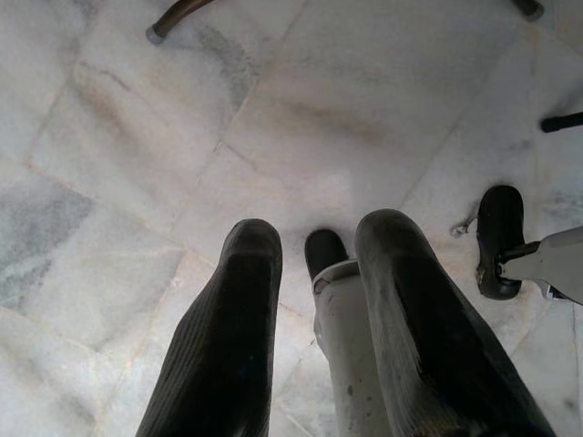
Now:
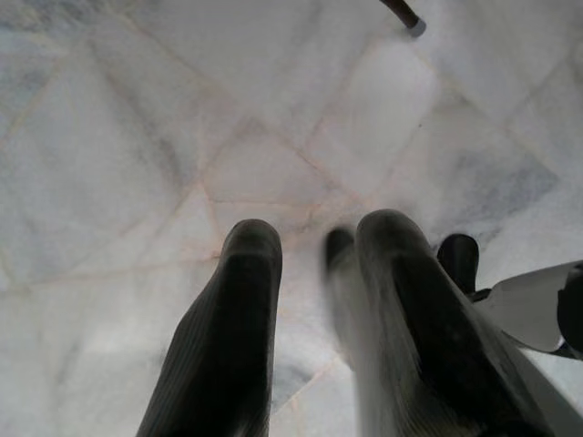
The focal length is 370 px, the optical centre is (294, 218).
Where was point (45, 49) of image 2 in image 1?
out of view
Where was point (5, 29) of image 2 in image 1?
out of view
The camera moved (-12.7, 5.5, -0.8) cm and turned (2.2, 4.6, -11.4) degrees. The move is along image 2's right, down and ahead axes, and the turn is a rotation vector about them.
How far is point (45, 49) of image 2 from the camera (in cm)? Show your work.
Match in image 1: out of view, so can't triangulate
Depth by eye ≈ 61.4 cm
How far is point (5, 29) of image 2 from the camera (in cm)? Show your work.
Match in image 1: out of view, so can't triangulate
Depth by eye ≈ 61.2 cm
